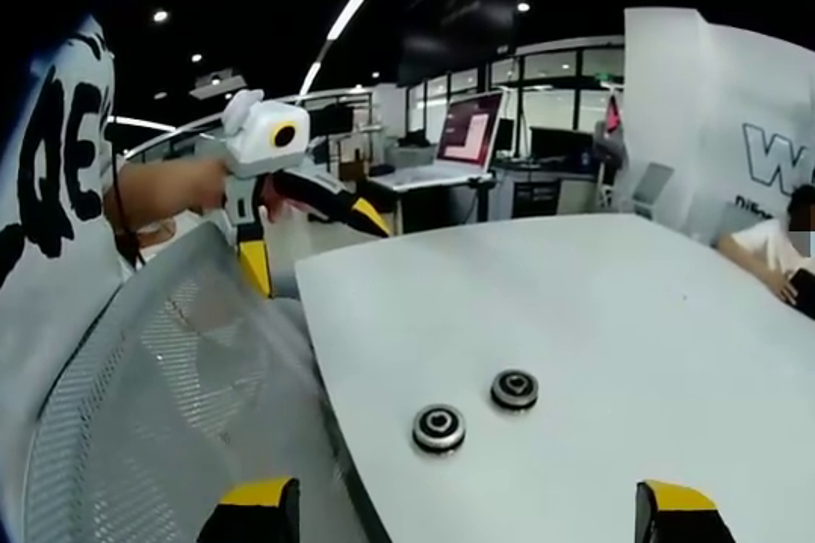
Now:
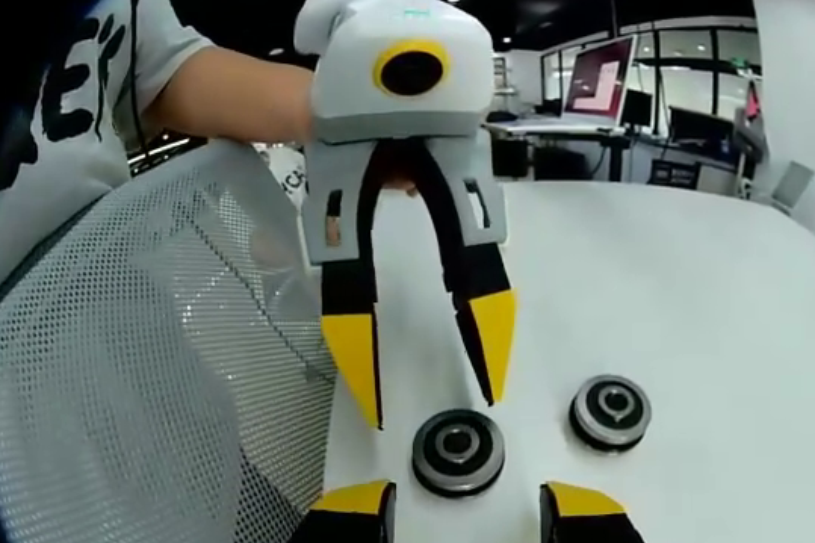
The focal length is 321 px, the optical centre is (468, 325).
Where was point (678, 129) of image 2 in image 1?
[538, 149]
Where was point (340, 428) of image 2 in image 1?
[354, 439]
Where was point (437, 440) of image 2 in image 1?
[426, 423]
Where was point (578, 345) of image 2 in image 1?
[483, 357]
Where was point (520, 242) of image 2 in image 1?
[417, 286]
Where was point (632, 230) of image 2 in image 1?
[504, 265]
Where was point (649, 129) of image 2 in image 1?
[510, 152]
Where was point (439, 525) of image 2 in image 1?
[442, 472]
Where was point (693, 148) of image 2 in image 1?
[553, 166]
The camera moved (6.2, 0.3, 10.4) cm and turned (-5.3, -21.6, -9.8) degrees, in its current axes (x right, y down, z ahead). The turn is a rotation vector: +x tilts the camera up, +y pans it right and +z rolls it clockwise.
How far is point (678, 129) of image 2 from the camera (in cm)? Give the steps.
Match in image 1: (538, 149)
Lens distortion: too large to triangulate
Depth ~ 205.1 cm
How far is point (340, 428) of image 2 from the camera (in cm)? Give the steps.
Match in image 1: (354, 439)
Lens distortion: too large to triangulate
Depth ~ 16.5 cm
